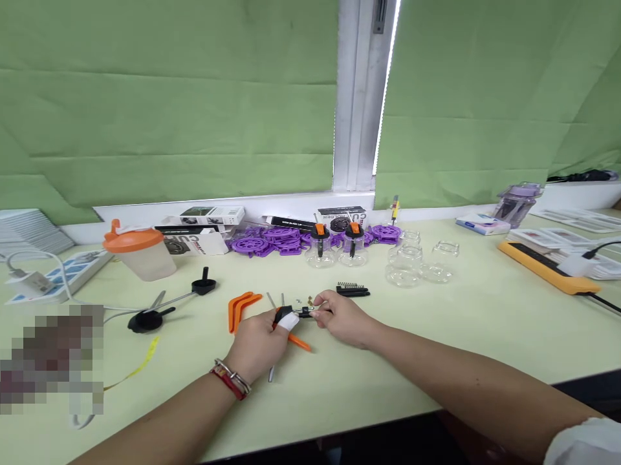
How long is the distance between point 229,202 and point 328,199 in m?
0.304

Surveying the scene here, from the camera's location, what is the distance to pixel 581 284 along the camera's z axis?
0.375 m

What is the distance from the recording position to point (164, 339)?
34.0 centimetres

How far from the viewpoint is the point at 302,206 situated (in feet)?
2.201

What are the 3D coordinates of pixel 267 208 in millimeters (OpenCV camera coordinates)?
(-130, -102, 658)

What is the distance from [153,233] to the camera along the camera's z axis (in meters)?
0.463

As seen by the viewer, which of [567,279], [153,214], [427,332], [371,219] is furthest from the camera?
[371,219]

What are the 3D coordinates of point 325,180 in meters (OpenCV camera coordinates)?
(0.051, -0.224, 0.661)

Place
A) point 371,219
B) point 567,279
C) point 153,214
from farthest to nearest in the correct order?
point 371,219, point 153,214, point 567,279

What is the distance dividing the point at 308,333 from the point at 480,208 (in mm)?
838

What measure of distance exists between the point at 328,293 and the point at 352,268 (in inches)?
6.76

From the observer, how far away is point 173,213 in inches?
22.69

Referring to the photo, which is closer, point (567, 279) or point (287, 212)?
point (567, 279)

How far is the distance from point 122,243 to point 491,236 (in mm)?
949

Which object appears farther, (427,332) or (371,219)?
(371,219)

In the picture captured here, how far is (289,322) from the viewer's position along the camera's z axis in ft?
1.015

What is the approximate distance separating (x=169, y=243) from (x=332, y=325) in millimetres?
486

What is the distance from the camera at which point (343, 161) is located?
0.675m

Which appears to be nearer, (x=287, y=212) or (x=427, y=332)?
(x=427, y=332)

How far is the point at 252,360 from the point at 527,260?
64.6cm

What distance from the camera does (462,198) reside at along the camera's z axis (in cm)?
70.8

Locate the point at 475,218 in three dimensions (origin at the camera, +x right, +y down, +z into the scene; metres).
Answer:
(0.588, -0.067, 0.689)

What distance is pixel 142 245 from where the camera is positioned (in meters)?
0.454
